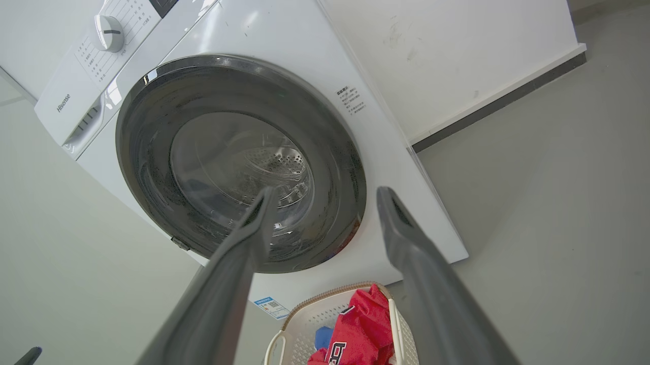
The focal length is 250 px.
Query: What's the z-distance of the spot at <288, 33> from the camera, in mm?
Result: About 370 millimetres
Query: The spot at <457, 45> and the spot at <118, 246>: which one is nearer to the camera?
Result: The spot at <457, 45>
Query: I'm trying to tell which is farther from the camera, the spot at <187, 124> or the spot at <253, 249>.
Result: The spot at <187, 124>
